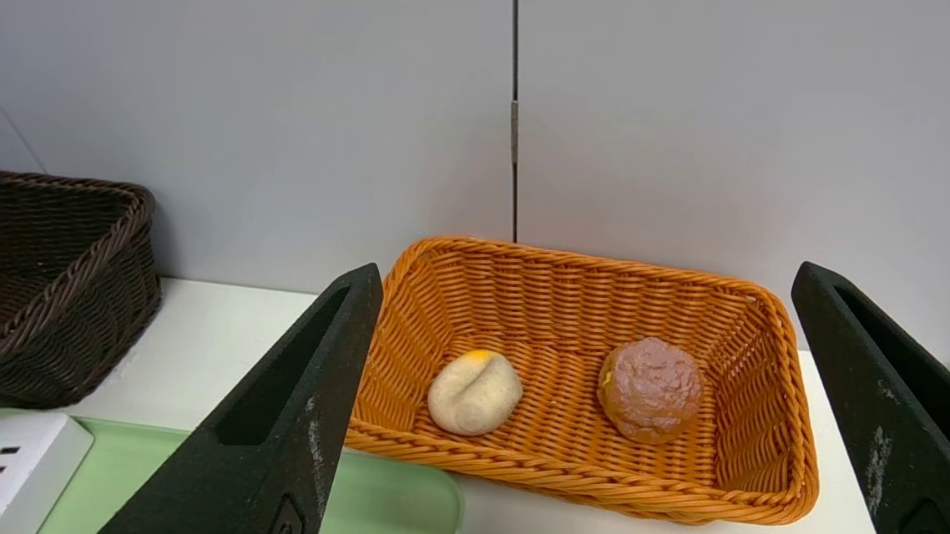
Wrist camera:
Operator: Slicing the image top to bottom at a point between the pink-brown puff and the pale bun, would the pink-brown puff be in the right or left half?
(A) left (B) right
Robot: B
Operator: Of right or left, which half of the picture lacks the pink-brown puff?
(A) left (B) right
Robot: A
